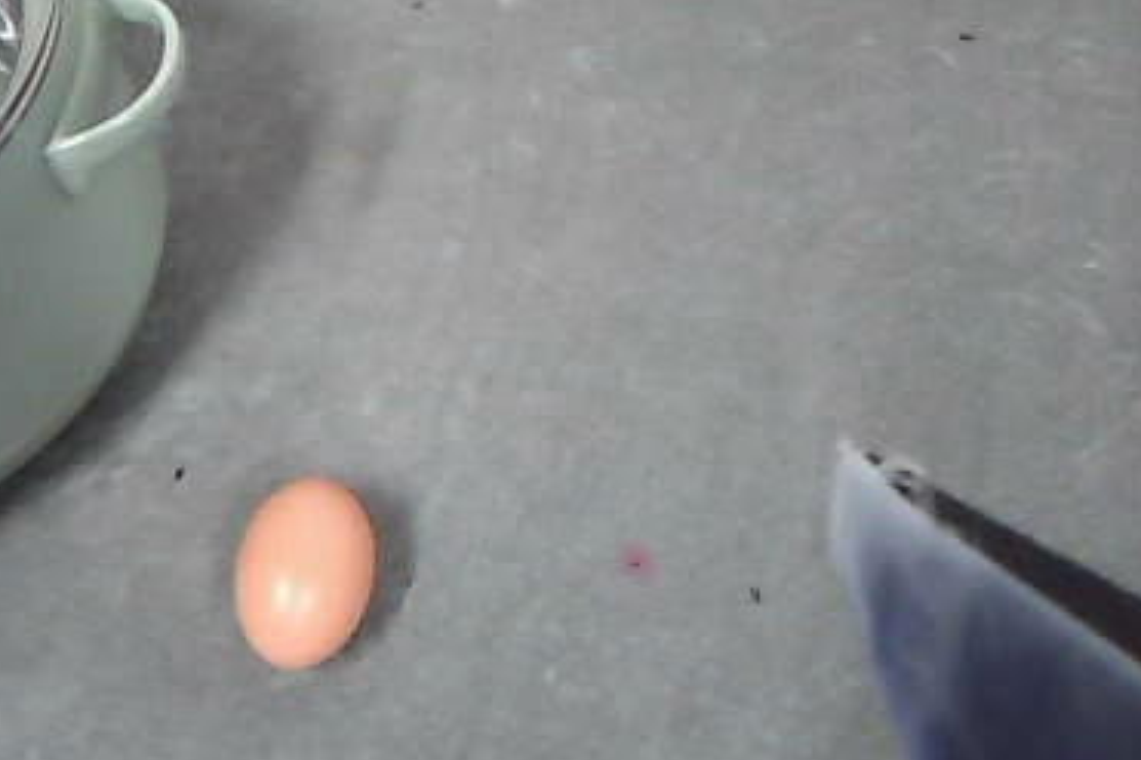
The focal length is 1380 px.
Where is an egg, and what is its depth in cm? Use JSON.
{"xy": [302, 580], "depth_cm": 41.0}
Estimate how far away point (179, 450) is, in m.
0.485
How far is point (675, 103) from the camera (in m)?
0.547
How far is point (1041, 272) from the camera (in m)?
0.476
